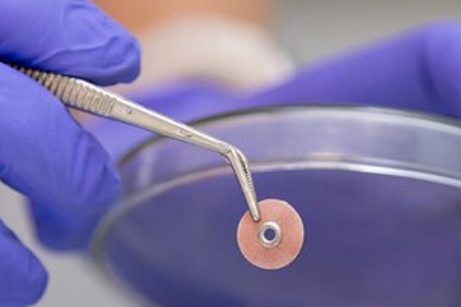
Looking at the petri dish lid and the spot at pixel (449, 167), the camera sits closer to the spot at pixel (449, 167).
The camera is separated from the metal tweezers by 30.5 cm.
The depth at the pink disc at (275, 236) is 29.7 cm.
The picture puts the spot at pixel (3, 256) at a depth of 34.0 cm.
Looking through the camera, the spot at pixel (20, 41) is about 33.6 cm away.
